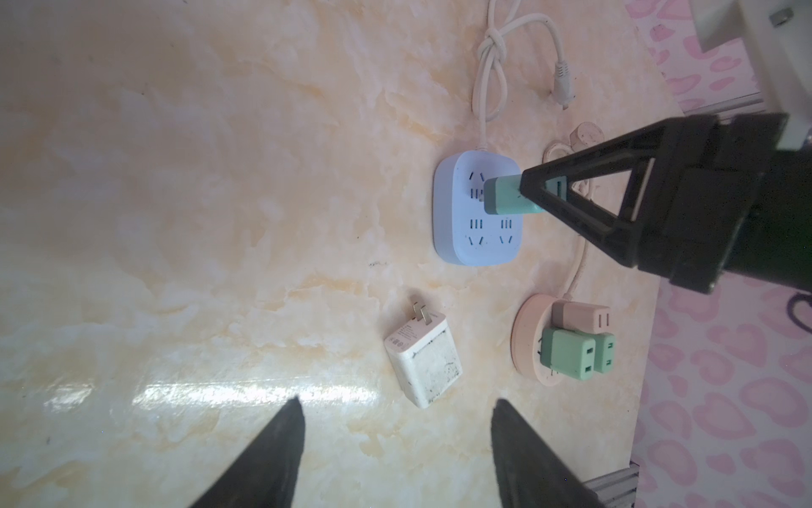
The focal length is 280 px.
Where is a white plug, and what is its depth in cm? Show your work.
Position in the image: (421, 348)
Opposite edges: (393, 366), (453, 342)
Apparent span = sqrt((453 - 393)**2 + (366 - 342)**2) = 65 px
Physical span ~ 5.6 cm
Depth = focal length * physical span / apparent span = 280 * 5.6 / 65 = 24.1 cm
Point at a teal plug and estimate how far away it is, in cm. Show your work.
Position in the image: (568, 348)
Opposite edges: (564, 373), (571, 331)
Apparent span = sqrt((571 - 564)**2 + (373 - 331)**2) = 43 px
Physical span ~ 4.3 cm
Depth = focal length * physical span / apparent span = 280 * 4.3 / 43 = 28.0 cm
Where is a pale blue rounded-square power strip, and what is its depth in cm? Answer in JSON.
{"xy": [478, 238], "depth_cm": 25.9}
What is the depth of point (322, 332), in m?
0.219
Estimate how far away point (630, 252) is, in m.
0.141
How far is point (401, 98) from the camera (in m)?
0.243
